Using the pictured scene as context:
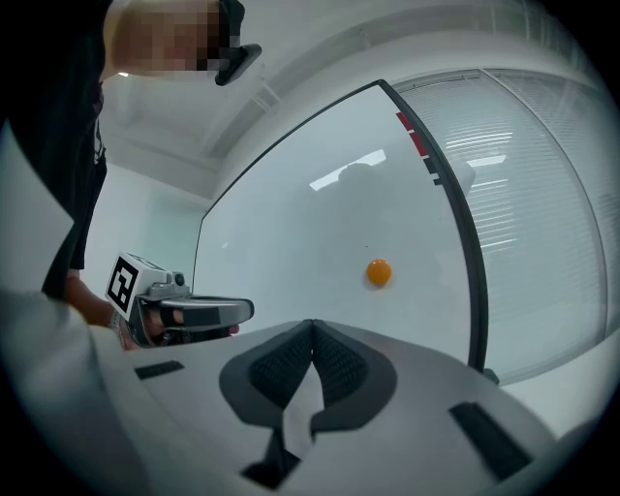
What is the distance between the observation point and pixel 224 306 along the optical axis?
140 millimetres

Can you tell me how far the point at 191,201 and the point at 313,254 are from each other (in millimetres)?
2477

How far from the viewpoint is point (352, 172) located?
0.228 metres

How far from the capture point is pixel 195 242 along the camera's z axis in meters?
1.719

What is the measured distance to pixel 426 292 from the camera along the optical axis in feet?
0.446

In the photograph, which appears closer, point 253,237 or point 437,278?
point 437,278

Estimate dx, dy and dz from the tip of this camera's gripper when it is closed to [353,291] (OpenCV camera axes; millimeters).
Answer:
(65, 6, 84)

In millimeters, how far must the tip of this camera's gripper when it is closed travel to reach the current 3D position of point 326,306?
113

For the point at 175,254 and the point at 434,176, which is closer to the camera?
the point at 434,176

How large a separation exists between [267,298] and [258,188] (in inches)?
12.90

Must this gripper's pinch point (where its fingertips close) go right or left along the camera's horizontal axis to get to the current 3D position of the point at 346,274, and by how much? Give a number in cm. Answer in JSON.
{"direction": "right", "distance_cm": 5.8}

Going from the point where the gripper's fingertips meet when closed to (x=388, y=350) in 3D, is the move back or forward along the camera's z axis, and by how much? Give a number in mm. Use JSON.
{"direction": "back", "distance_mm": 52}

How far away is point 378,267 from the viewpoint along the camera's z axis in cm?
17.1

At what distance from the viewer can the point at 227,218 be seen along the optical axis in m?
0.547

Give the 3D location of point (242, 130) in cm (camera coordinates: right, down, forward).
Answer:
(-110.9, -191.5, 188.8)

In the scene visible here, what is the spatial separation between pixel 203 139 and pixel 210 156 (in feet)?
1.293

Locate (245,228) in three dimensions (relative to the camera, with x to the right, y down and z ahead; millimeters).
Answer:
(-197, -59, 420)

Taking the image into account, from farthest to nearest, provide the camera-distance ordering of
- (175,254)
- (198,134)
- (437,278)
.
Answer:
(198,134) > (175,254) > (437,278)

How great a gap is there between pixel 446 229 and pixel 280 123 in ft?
5.848

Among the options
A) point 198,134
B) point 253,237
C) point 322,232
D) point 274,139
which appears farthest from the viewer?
point 198,134

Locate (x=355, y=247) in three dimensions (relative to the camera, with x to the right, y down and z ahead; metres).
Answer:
(0.063, 0.000, 0.202)

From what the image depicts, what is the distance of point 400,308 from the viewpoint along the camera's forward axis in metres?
0.149

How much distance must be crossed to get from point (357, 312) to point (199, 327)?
0.190 m

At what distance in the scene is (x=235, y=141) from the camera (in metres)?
2.074

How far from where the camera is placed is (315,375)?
0.187 metres

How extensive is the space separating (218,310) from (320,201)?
0.744 ft

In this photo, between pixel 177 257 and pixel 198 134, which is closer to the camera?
pixel 177 257
